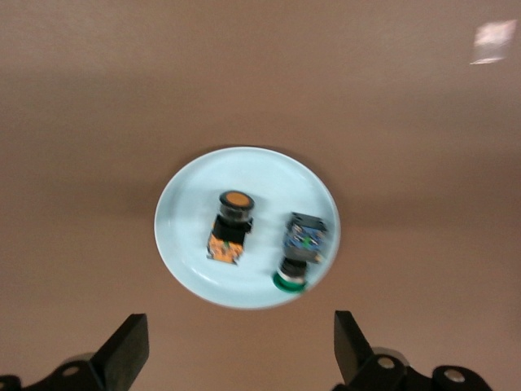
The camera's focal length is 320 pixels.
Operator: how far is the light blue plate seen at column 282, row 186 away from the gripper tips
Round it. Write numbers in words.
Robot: Seven inches
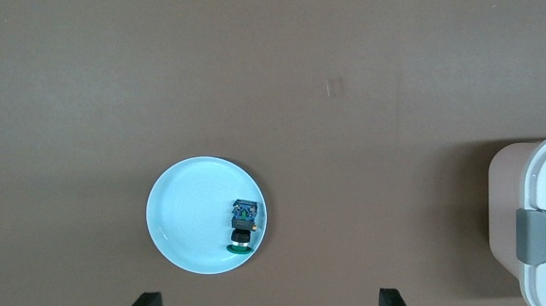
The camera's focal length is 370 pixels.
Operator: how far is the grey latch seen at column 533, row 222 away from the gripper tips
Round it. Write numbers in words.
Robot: Fifteen inches
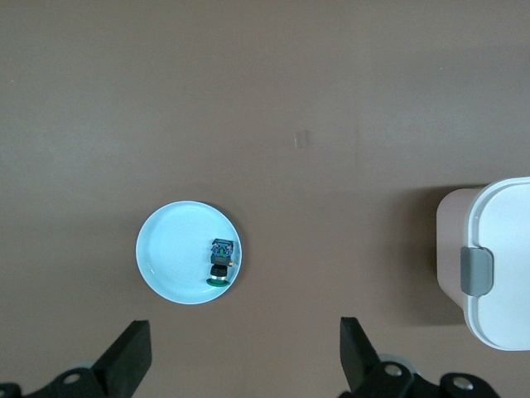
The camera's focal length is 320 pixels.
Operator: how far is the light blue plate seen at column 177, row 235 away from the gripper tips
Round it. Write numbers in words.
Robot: Seventeen inches
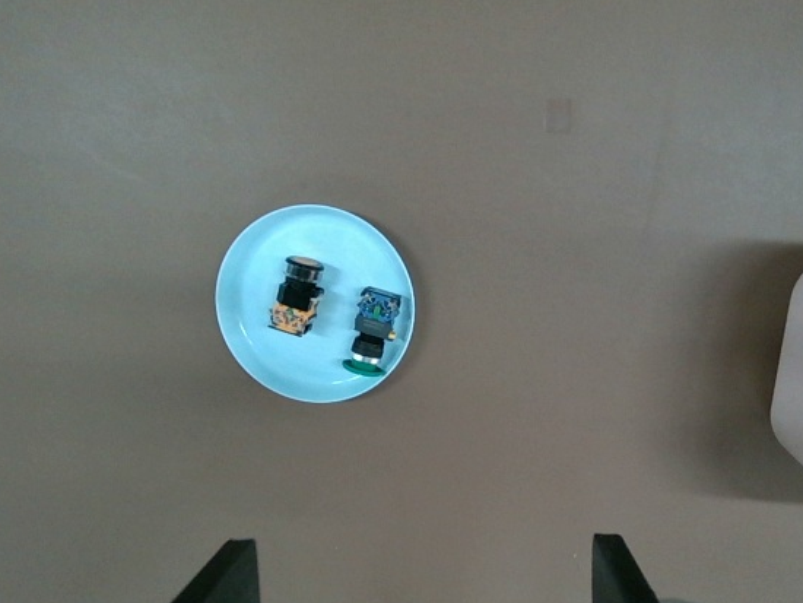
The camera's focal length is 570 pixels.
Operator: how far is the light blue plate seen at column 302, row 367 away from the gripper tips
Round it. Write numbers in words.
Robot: Sixteen inches
